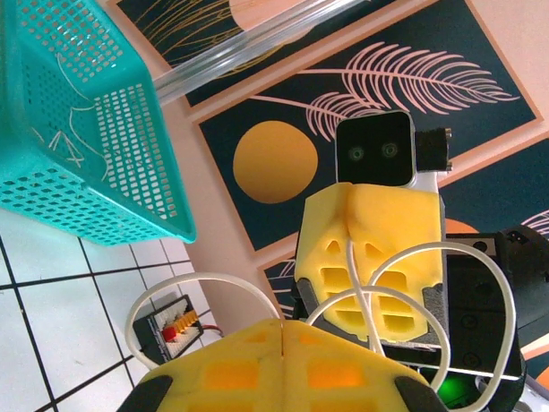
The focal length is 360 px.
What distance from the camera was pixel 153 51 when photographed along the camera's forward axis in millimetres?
688

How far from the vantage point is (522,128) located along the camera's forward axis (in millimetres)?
681

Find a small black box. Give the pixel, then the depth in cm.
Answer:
(167, 320), 46.4 cm

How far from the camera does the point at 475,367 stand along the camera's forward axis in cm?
13.9

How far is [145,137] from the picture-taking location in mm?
515

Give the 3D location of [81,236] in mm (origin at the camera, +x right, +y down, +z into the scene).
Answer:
(-214, 33, 388)

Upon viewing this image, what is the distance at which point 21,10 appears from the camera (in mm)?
439

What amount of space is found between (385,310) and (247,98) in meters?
0.711

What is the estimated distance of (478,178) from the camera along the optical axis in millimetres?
686

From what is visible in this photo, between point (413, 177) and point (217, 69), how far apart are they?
0.674 m

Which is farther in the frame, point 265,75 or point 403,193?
point 265,75

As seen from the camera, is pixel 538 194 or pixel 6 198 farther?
pixel 538 194

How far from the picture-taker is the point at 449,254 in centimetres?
16.7

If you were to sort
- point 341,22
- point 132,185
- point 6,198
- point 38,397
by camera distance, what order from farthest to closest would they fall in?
point 341,22 → point 132,185 → point 6,198 → point 38,397

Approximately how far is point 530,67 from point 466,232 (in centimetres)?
34.7

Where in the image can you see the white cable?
[354, 276]

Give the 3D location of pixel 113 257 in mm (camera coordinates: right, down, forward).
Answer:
(-203, 65, 443)

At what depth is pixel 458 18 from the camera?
28.39 inches

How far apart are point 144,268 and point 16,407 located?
0.855 feet
